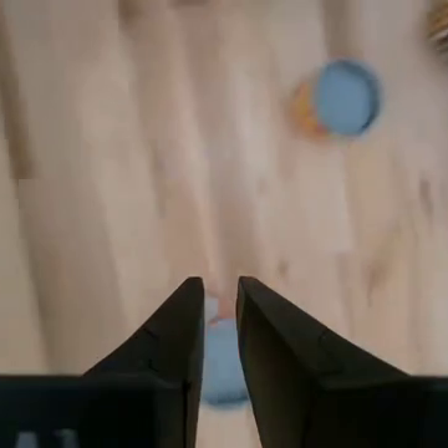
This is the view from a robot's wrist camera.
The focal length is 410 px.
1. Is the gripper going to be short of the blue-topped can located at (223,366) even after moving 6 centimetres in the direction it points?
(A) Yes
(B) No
(A) Yes
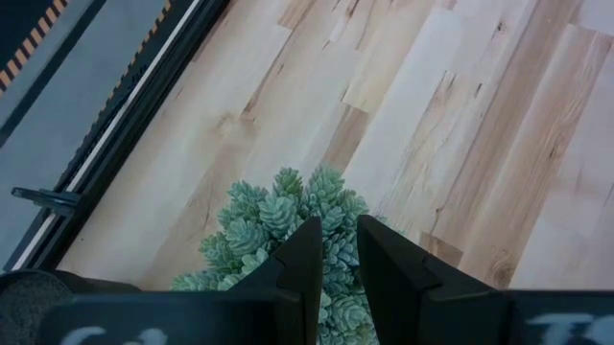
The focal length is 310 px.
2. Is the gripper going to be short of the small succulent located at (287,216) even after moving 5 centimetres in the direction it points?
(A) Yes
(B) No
(A) Yes
